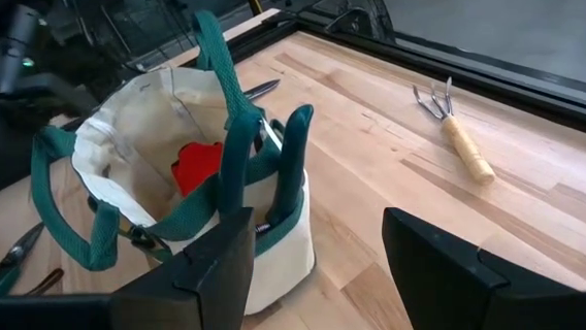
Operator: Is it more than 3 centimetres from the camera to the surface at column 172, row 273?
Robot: yes
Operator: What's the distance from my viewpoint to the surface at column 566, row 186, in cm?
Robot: about 28 centimetres
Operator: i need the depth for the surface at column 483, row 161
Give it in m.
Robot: about 0.29 metres
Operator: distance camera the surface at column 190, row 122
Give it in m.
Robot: about 0.32 metres
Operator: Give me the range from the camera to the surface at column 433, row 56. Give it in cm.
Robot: about 44 centimetres
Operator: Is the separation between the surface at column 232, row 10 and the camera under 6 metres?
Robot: yes
